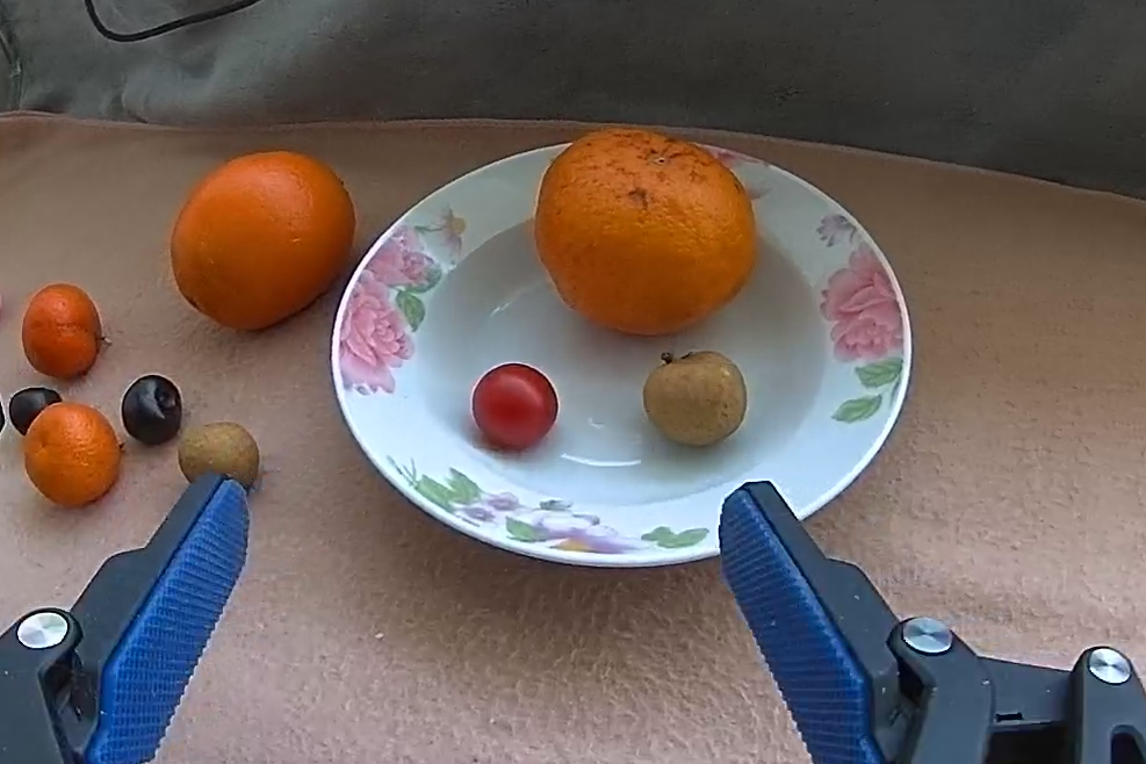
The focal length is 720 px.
Input: Give the depth of the cherry tomato near (516, 404) relative to the camera. Answer in cm.
Output: 20.2
Input: Judging by the image, how wide do you think the cherry tomato near (516, 404) is in cm?
Output: 2.4
